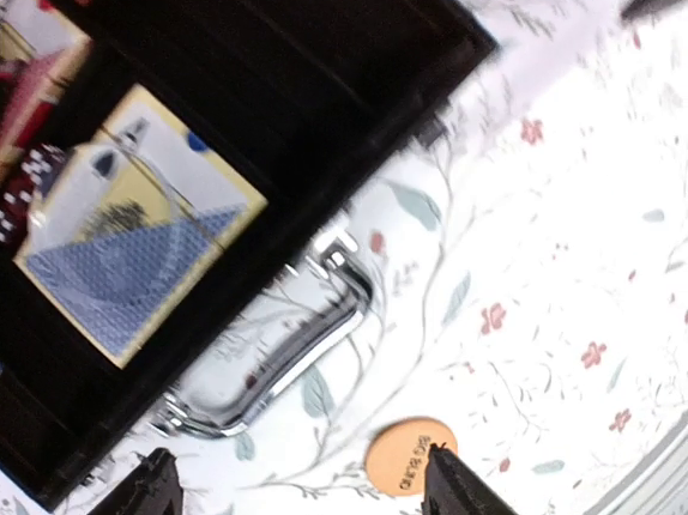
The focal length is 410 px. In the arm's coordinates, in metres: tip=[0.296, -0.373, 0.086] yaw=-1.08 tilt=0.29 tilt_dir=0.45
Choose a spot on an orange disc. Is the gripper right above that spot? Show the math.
Orange disc: at (398, 454)
Going straight down, the gripper lands at: (300, 357)
Offset right in the image: about 0.047 m
Offset up in the image: about -0.056 m
Image right, in the arm's axes = (cos(yaw), sin(yaw)) = (cos(-1.08), sin(-1.08)) = (0.471, -0.882)
Image up, in the arm's axes = (-sin(yaw), cos(yaw)) = (0.882, 0.471)
Move = offset right * image right + offset up * image up = 0.047 * (0.471, -0.882) + (-0.056) * (0.882, 0.471) = (-0.027, -0.068) m
New position = tip + move = (0.296, -0.373) + (-0.027, -0.068) = (0.269, -0.441) m
Length of the move = sqrt((-0.027)^2 + (-0.068)^2) = 0.073 m
Lined up (within 0.02 m)? 0.073 >= 0.02, so no
